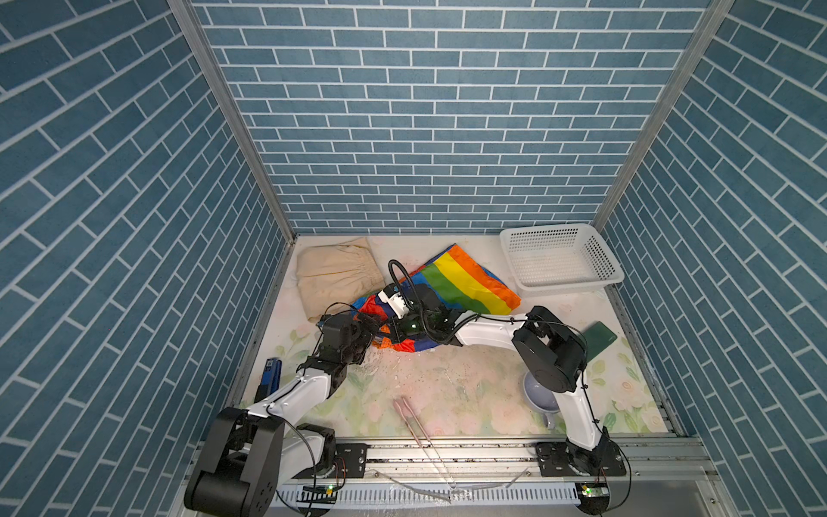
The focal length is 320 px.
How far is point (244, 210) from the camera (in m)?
0.974
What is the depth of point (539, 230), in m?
1.136
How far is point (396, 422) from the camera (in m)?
0.810
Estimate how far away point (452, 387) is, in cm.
86.9
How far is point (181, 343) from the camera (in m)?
0.721
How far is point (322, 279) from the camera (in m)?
1.050
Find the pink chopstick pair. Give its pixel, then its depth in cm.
(411, 412), 79.8 cm
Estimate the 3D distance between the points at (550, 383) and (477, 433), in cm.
34.7
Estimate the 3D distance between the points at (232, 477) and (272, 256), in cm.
87.2
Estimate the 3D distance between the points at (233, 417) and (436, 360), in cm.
56.6
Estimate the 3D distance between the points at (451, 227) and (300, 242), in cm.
59.0
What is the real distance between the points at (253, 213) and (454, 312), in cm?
74.1
